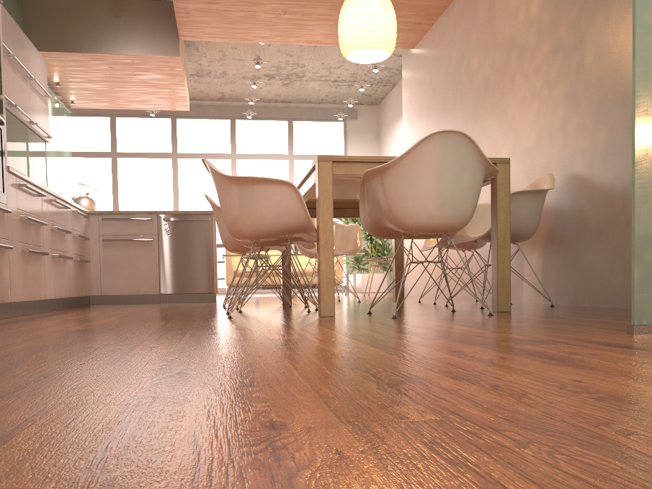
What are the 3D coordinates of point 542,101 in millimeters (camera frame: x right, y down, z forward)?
(1490, -976, 4513)

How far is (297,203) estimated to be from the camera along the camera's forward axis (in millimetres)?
3308

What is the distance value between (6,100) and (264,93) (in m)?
6.50

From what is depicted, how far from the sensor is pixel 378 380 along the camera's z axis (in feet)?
3.58

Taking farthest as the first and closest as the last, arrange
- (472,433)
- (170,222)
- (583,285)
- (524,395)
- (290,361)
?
(170,222) > (583,285) > (290,361) > (524,395) > (472,433)

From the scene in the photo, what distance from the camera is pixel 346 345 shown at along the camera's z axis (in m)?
1.73

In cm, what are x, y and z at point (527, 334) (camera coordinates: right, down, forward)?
(63, 28, 197)

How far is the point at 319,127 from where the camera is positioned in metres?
11.8

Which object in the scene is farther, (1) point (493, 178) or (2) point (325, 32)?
(2) point (325, 32)

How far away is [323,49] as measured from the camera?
9.12 meters

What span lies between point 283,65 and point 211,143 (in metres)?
2.36

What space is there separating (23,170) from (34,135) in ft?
2.93

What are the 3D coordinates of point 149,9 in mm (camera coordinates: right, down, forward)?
(-1866, -2473, 7010)

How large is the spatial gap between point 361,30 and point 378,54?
0.39 m

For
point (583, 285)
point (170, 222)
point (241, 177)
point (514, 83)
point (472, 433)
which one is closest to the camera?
point (472, 433)

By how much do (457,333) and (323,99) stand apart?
987 centimetres

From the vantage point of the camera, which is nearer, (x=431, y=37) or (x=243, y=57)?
(x=431, y=37)

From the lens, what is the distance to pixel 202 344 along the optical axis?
71.7 inches

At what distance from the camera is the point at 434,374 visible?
3.77ft

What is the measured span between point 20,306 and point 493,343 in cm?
325

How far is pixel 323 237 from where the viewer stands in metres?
3.23

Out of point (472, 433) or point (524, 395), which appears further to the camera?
point (524, 395)

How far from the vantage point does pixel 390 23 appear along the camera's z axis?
4513mm
